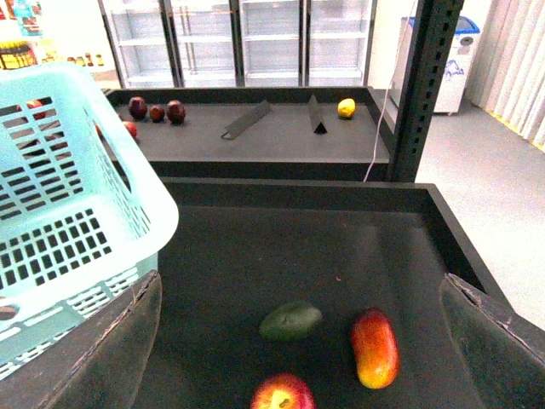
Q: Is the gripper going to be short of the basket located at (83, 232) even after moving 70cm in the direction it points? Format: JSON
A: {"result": false}
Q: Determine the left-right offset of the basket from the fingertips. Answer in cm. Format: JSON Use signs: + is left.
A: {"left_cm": 26.6}
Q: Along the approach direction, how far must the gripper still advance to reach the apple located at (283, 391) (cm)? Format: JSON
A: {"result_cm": 16.3}
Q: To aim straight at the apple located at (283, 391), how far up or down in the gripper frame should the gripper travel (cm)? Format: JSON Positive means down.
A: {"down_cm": 32.0}
